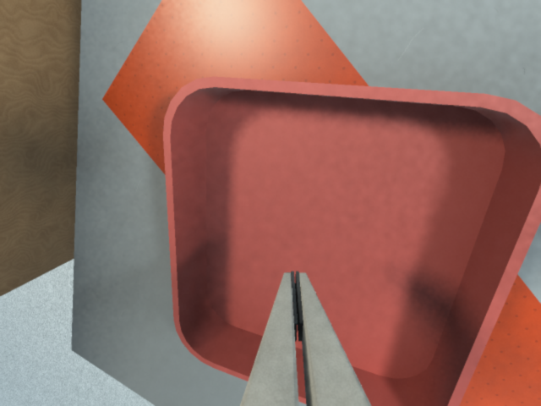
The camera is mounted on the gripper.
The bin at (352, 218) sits 26.0 centimetres from the camera.
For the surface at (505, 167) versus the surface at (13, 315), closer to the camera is the surface at (505, 167).
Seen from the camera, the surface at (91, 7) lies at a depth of 28.5 centimetres.
